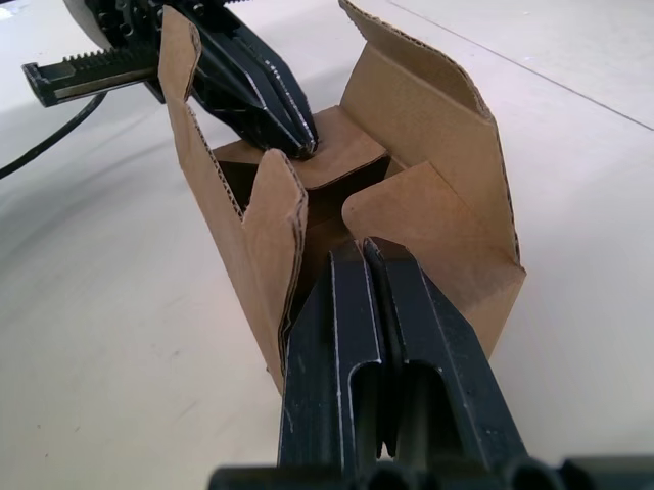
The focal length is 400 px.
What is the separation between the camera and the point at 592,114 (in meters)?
0.23

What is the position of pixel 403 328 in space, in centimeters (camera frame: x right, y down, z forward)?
(1.2, 1.3, 6.4)

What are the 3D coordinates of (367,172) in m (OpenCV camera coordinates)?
(0.013, -0.024, 0.131)

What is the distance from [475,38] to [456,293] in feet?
0.90

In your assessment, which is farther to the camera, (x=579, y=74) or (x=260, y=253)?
(x=579, y=74)

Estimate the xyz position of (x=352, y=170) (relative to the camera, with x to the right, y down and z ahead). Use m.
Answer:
(0.007, -0.023, 0.126)

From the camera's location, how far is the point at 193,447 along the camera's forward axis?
142 millimetres

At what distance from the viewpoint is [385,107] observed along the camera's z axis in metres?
0.13

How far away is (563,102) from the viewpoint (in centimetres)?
24.2

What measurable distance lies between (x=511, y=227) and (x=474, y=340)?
5.0 centimetres

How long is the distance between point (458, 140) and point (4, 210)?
26.0 centimetres

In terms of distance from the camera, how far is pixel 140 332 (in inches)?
6.83

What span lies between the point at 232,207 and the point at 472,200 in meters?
0.07

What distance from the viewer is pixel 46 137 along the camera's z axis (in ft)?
0.85

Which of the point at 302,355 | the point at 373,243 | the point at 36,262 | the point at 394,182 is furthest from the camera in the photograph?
the point at 36,262

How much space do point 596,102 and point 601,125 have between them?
2.2cm

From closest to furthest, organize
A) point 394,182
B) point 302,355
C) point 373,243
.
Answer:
point 302,355 < point 373,243 < point 394,182

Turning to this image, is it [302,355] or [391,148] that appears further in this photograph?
[391,148]

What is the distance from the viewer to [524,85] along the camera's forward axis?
0.26 meters

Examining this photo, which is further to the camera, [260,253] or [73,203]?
[73,203]

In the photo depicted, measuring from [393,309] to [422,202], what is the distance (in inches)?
2.38

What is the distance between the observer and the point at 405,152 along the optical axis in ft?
0.43

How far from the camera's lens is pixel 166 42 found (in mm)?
109
